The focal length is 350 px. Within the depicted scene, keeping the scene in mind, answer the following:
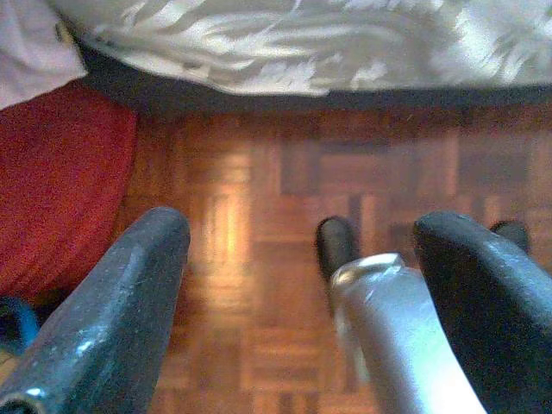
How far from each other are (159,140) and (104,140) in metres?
0.127

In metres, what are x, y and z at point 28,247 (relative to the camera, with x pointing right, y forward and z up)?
(-0.325, 0.437, -0.050)

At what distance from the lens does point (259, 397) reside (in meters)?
0.666

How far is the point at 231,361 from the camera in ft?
2.181

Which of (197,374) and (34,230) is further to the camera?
(197,374)

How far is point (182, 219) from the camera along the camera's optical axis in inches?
3.80

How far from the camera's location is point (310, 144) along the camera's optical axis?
0.639 m

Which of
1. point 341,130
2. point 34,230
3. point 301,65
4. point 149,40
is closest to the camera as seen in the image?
point 149,40

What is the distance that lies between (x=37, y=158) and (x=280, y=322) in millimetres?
472

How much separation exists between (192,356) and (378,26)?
0.637 meters

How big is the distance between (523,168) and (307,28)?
1.795 feet

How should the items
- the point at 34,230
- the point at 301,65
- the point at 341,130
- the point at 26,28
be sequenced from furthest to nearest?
1. the point at 341,130
2. the point at 34,230
3. the point at 301,65
4. the point at 26,28

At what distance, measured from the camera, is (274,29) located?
30.8 centimetres

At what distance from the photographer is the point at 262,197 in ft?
2.121

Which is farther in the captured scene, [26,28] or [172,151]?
[172,151]

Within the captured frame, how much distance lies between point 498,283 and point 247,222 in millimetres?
593

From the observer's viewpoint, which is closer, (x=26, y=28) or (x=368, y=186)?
(x=26, y=28)

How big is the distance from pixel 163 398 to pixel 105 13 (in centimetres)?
67.6

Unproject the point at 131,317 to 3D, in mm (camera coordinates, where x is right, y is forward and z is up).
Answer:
(-27, 61, -20)

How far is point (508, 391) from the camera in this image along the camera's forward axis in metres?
0.065

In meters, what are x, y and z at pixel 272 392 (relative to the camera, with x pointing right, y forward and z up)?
(-0.017, 0.664, -0.357)

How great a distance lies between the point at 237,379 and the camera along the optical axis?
0.666 metres

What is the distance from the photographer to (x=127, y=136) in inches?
22.91
